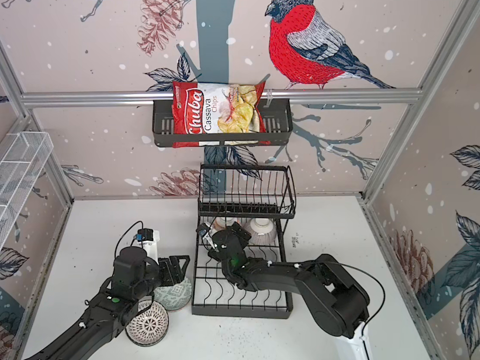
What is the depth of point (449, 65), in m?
0.859
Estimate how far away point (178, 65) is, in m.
0.910
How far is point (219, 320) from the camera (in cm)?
90.7
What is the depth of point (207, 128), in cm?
89.0
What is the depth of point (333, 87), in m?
0.947
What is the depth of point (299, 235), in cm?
111.8
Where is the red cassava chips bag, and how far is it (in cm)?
(197, 107), 88.2 cm
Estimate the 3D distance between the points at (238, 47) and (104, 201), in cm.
73.0
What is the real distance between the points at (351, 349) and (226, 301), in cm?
40.6
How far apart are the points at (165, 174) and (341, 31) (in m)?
0.710
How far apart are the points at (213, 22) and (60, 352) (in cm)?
84.2
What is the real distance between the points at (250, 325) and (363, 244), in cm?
51.5
